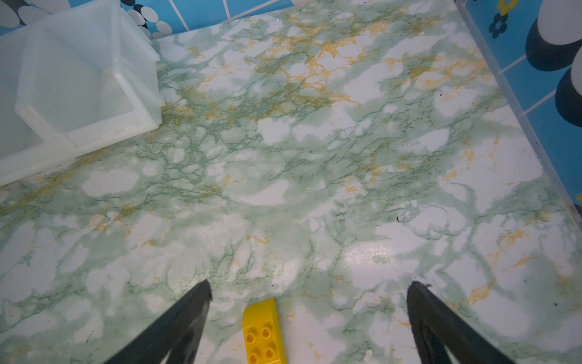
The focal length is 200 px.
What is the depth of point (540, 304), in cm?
19.9
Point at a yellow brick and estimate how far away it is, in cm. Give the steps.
Pixel: (261, 329)
Edges: (244, 337), (280, 330)
Size in the image = √((280 − 244)² + (337 − 330)²) = 37 px
Real size ≈ 3.5 cm
Depth = focal length × real size / size in the image = 200 × 3.5 / 37 = 18.9 cm
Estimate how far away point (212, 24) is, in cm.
38.5
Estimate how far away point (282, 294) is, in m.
0.23
